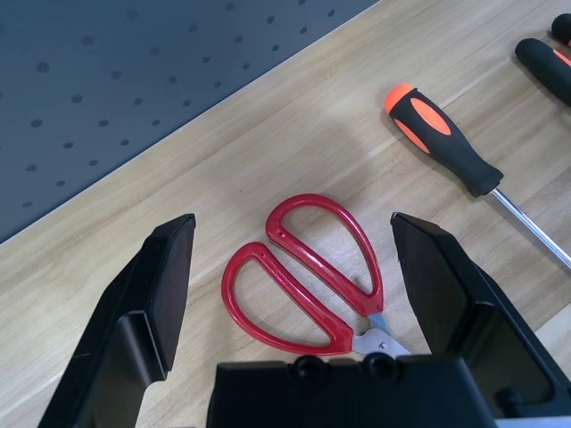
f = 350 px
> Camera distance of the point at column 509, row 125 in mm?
234
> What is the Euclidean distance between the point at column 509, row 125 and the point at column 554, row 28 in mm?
84
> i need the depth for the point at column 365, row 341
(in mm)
207
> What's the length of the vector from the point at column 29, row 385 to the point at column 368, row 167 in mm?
257
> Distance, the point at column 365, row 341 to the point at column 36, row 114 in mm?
219
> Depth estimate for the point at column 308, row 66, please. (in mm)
268
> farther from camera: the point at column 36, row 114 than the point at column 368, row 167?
No.
